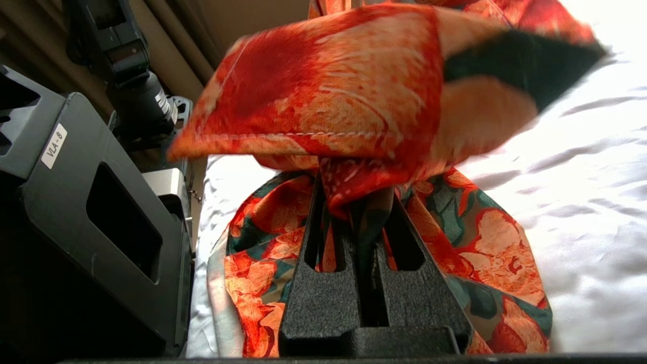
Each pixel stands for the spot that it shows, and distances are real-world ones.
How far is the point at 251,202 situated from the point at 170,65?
1041mm

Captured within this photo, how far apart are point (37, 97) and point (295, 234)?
10.49 inches

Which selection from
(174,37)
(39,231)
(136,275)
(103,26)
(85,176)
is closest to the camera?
(39,231)

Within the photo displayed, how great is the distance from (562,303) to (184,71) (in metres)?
1.362

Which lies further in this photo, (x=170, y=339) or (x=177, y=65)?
(x=177, y=65)

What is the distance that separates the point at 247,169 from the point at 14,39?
1222 millimetres

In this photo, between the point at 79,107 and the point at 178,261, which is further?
the point at 178,261

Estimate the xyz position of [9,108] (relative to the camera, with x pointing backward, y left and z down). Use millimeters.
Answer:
(-236, 232, -55)

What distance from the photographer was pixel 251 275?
0.373m

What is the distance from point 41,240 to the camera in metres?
0.211

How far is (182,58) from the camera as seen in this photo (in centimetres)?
125.2

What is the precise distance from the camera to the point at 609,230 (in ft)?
0.969

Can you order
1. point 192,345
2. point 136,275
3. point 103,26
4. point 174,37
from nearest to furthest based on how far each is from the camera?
point 136,275 → point 192,345 → point 103,26 → point 174,37

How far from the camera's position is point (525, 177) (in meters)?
0.355

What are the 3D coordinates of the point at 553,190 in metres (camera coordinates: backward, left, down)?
(-0.335, -0.239, 0.008)

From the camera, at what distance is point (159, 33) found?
45.63 inches

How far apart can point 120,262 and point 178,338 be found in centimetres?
14.0

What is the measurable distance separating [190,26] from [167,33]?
92 mm

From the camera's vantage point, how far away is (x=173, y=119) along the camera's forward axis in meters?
0.600

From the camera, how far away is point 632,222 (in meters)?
0.294

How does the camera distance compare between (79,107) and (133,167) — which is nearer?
(79,107)

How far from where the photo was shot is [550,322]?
0.825ft

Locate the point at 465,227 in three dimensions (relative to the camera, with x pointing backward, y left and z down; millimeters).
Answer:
(-316, -138, 44)
